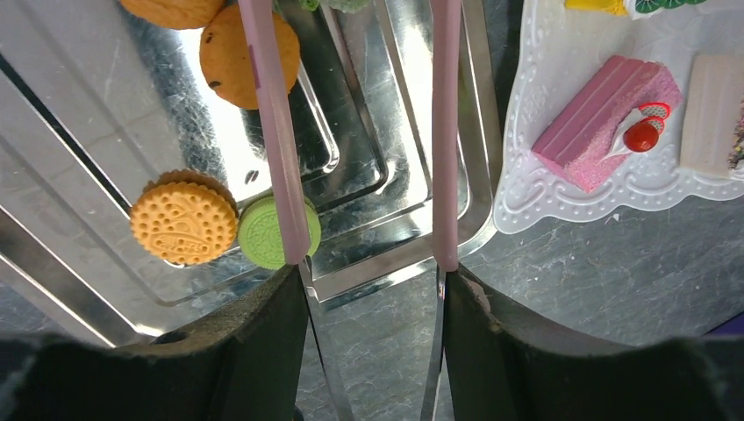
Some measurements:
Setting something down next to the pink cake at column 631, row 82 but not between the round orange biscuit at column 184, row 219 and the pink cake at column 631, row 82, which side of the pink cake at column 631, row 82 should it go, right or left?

Right

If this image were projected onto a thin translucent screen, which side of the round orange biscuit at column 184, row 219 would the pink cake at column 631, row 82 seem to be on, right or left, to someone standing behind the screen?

Left

